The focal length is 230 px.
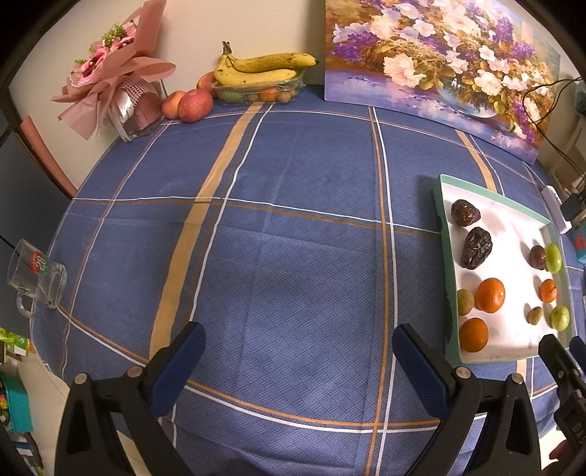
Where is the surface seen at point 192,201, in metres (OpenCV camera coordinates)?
(-0.137, -0.073, 0.269)

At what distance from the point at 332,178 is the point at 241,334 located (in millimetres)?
211

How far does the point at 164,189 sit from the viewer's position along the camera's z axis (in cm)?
28.5

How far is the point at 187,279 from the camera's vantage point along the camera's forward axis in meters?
0.222

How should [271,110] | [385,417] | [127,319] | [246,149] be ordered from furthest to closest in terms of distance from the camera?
1. [271,110]
2. [246,149]
3. [127,319]
4. [385,417]

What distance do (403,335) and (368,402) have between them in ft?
0.390

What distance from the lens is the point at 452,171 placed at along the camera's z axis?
0.897 ft

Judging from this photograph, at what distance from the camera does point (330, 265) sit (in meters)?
0.222

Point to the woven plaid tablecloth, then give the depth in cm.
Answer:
(293, 227), 24.3 cm

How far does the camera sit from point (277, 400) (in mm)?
168

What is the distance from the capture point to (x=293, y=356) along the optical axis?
0.186 meters

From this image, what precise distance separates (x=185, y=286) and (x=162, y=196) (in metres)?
0.156

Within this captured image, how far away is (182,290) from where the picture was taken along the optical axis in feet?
0.712

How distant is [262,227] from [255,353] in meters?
0.133

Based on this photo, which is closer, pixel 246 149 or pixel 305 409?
pixel 305 409

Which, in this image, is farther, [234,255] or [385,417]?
[234,255]

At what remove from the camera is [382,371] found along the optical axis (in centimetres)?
17.5

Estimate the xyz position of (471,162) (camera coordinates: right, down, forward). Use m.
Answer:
(0.316, -0.171, 0.286)
